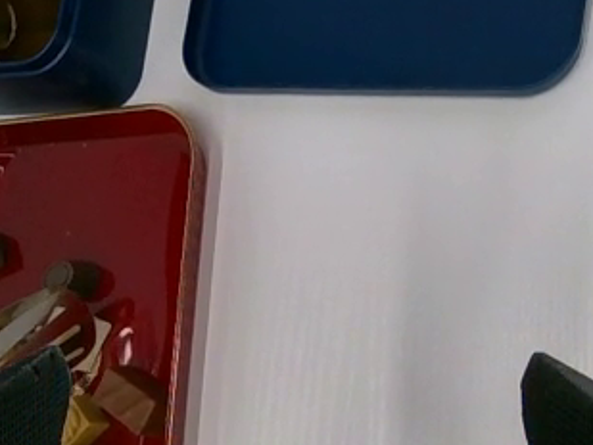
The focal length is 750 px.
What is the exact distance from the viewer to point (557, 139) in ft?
0.967

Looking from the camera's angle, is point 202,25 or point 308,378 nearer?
point 308,378

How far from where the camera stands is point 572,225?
0.934 ft

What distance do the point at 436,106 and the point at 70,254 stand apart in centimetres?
19.8

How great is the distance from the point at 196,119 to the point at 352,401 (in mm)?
158

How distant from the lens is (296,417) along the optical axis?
12.44 inches

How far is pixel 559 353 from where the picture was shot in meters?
0.276

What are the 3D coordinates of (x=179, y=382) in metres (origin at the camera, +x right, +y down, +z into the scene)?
(-0.052, 0.072, 0.333)

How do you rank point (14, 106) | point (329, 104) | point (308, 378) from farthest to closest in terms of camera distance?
point (14, 106) > point (329, 104) > point (308, 378)

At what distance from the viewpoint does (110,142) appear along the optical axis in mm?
391

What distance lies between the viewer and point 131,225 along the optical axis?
1.226ft

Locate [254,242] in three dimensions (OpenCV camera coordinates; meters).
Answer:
(-0.019, 0.010, 0.344)

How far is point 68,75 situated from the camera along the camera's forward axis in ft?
1.184

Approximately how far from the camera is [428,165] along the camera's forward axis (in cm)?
31.5

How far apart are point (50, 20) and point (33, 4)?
0.049 ft

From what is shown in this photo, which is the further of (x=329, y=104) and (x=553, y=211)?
(x=329, y=104)

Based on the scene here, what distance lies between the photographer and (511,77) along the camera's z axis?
307 mm

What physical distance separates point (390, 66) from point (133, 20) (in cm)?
13.8

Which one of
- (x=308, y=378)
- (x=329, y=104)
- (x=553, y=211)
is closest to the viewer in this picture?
(x=553, y=211)

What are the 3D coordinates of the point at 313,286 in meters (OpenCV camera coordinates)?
(0.008, 0.028, 0.326)

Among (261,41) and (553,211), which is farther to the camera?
(261,41)

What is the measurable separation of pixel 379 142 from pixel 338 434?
0.125 metres

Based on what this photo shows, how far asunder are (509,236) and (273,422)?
0.126 metres
